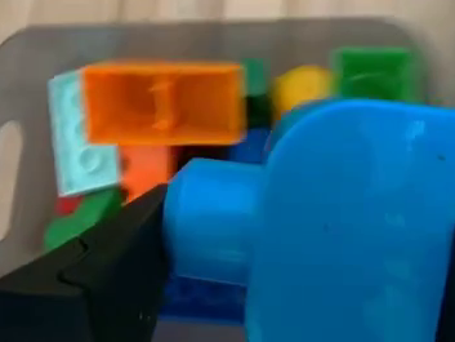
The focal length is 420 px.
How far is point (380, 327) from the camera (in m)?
0.079
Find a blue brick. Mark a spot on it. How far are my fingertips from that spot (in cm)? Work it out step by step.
Where the fingertips would meet: at (282, 199), depth ≈ 10.9 cm
Blue brick: at (87, 161), depth ≈ 20.4 cm
Ahead = object depth - fingertip depth = 20.4 - 10.9 = 9.5 cm
Right of the fingertips ≈ -8.6 cm
Down from the fingertips ≈ -0.2 cm
Straight-line distance = √(ahead² + right² + down²) = √(9.5² + (-8.6)² + (-0.2)²) = 12.8 cm
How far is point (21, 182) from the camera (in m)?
0.206
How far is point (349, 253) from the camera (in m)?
0.078
